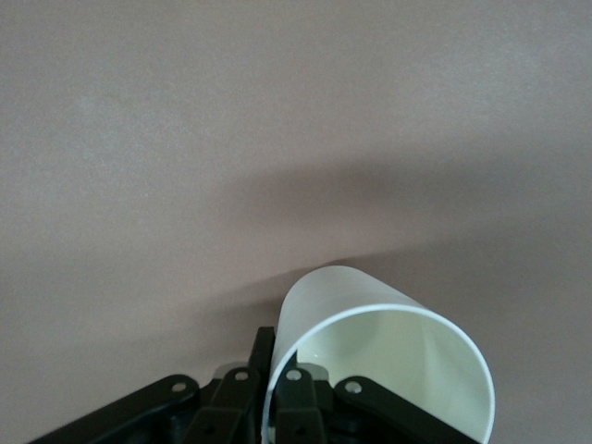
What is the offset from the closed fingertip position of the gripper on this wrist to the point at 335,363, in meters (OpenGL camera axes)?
(0.031, -0.016, -0.040)

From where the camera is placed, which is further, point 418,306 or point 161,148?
point 161,148

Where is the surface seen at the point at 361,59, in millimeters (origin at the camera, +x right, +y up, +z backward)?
(33, 87, -187)

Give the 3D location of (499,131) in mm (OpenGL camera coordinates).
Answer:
(111, 52, -197)

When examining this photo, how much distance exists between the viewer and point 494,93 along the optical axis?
0.193 metres

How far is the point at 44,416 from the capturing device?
8.13 inches

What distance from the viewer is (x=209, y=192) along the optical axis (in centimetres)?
19.3

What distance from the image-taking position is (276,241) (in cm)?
19.9

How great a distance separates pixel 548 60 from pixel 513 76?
2.0 cm

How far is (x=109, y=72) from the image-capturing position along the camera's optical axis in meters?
0.181

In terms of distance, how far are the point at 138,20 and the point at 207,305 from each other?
0.153m

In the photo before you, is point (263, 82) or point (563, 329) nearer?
point (263, 82)

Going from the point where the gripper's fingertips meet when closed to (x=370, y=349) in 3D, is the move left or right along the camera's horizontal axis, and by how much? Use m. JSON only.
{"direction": "right", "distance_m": 0.050}

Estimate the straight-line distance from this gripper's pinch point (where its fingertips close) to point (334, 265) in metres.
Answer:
0.063

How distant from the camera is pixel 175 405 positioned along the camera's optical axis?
4.10 inches

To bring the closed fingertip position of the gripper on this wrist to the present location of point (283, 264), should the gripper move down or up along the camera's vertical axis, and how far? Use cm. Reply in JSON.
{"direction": "up", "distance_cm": 4.1}

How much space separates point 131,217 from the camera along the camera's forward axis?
19.2 centimetres

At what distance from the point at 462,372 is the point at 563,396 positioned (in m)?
0.139

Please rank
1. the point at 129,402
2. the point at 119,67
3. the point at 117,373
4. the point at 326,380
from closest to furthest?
the point at 129,402 → the point at 326,380 → the point at 119,67 → the point at 117,373

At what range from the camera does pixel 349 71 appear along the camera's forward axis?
0.615ft

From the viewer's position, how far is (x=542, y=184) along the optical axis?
20.2 centimetres

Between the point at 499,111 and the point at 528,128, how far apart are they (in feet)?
0.064

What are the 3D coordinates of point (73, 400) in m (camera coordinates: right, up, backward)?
(-0.131, -0.101, -0.206)

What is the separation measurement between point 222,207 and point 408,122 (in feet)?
0.363

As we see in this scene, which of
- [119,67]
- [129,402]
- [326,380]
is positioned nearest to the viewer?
[129,402]

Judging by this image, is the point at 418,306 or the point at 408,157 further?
the point at 408,157

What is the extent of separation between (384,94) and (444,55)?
38 millimetres
